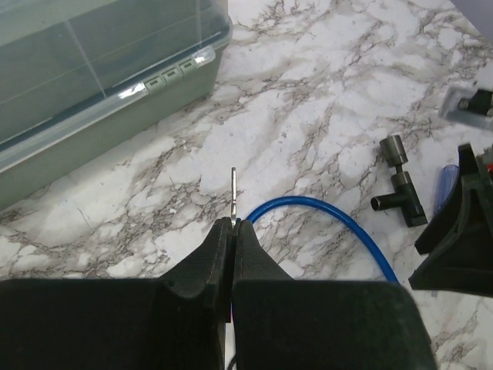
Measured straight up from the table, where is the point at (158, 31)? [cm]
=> 15 centimeters
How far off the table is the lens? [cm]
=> 37 centimeters
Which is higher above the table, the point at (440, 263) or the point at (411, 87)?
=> The point at (440, 263)
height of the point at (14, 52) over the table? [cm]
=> 19 centimeters
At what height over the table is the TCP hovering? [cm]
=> 23 centimeters
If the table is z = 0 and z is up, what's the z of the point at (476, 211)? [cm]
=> 18 centimeters
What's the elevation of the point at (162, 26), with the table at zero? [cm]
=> 15 centimeters
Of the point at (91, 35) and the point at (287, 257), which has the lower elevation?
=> The point at (287, 257)
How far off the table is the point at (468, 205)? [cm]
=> 18 centimeters
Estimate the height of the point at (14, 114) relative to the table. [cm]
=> 14 centimeters
